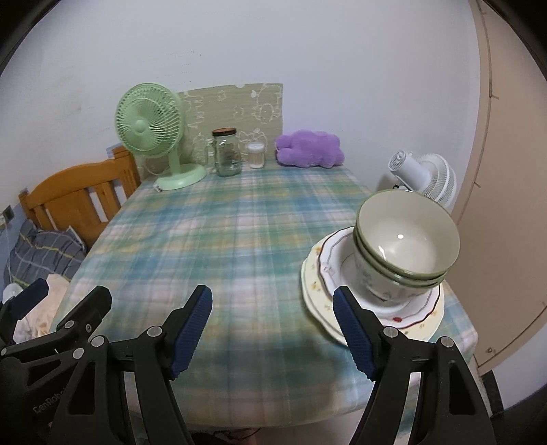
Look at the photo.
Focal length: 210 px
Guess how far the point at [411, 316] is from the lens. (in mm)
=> 186mm
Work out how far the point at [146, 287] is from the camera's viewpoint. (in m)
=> 0.282m
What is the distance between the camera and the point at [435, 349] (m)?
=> 0.059m
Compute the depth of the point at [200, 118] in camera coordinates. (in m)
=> 0.601m
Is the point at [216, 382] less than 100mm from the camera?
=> no
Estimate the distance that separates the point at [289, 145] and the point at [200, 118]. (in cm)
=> 31.4cm
